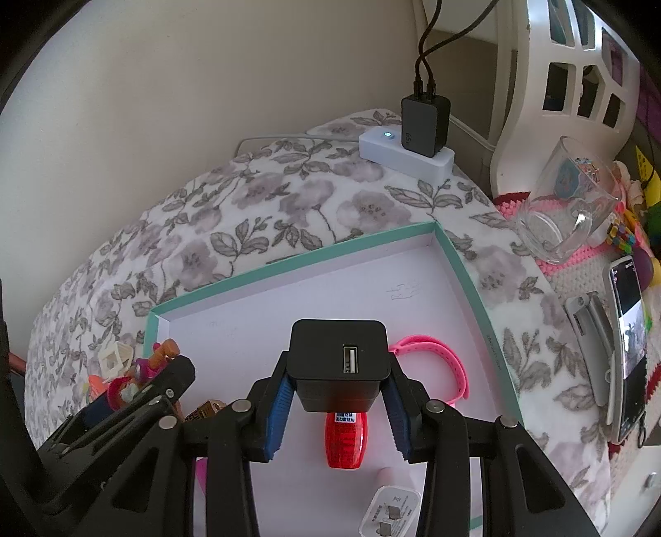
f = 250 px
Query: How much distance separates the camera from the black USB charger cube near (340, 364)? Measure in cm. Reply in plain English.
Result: Its depth is about 9.6 centimetres.
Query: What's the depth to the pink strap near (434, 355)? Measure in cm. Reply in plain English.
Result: It's roughly 17.4 centimetres from the lens.
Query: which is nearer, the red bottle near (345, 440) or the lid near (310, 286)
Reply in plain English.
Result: The red bottle.
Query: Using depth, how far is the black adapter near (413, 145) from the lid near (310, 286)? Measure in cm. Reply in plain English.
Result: Roughly 19.0 centimetres in a straight line.
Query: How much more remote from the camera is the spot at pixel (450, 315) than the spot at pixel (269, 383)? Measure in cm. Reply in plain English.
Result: The gap is 9.7 centimetres.
